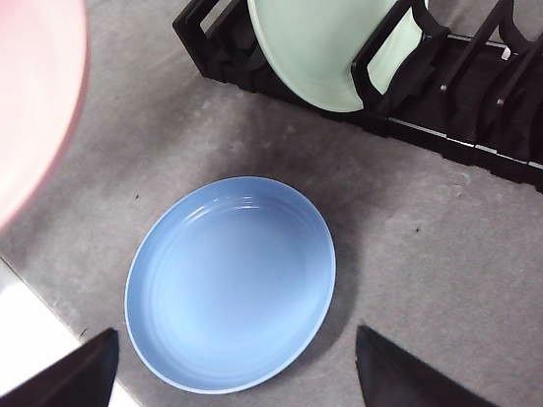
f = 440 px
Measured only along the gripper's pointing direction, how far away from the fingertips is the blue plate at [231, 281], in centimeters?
25.2
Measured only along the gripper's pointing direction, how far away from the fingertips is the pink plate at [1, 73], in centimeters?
15.8
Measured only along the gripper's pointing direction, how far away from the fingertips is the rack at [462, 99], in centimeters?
28.0
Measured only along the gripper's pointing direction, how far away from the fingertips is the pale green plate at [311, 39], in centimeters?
31.7
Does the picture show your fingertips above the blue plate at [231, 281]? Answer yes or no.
no
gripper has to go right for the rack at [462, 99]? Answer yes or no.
yes
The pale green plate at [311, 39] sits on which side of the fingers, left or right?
right
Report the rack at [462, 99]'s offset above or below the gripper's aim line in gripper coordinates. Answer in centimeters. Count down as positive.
-4.4
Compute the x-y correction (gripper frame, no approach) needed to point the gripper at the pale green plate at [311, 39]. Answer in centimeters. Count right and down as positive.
6.6, -9.0
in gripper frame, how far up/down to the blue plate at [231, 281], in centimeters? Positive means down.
11.1
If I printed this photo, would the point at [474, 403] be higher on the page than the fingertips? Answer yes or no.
no
